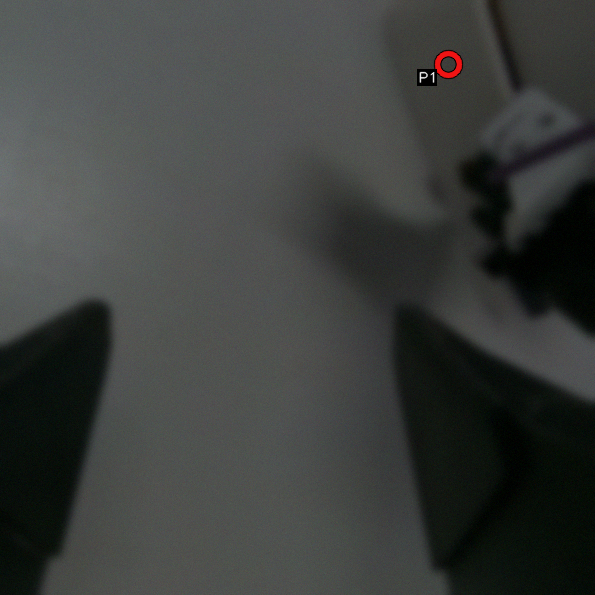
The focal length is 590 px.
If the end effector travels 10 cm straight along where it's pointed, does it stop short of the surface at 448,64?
Yes.
